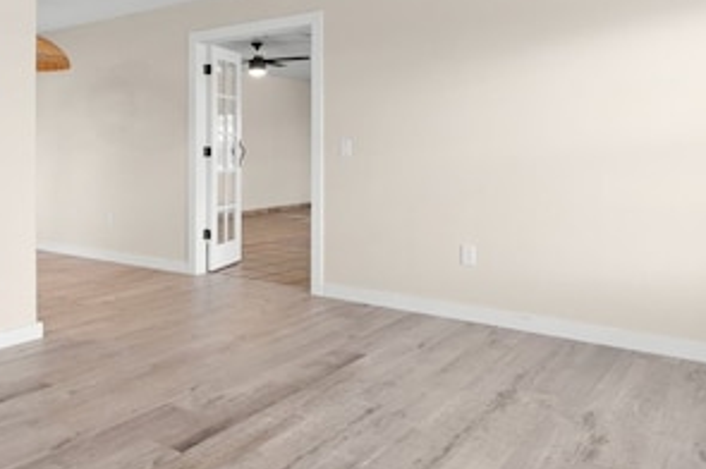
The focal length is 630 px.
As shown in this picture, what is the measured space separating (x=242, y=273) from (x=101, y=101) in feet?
7.53

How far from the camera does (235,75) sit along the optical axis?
5.83m

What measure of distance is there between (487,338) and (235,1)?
3.26 m

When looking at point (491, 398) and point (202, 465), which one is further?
point (491, 398)

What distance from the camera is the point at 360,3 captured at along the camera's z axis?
14.8ft

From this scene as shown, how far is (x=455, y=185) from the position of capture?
14.3 feet

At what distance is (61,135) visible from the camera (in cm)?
631

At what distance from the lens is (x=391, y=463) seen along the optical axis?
2.47 m

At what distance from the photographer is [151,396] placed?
9.51 ft

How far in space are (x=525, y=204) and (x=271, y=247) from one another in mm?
3605

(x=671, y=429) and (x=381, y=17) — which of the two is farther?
(x=381, y=17)

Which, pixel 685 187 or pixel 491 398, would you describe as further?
pixel 685 187

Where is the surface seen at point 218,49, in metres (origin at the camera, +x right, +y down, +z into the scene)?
(-1.25, -1.73, 5.51)

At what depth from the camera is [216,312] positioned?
434 cm

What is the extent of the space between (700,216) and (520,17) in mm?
1511

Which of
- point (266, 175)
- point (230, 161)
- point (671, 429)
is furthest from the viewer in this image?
point (266, 175)

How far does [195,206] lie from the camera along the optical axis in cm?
546

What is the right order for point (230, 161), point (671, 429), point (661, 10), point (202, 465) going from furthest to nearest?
point (230, 161) → point (661, 10) → point (671, 429) → point (202, 465)

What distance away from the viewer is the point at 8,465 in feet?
7.37

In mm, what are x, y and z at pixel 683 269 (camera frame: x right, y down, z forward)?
(1760, 148, 3773)

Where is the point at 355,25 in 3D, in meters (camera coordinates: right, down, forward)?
(0.00, -1.57, 4.54)

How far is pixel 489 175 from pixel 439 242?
578mm

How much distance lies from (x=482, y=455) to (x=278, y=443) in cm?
76
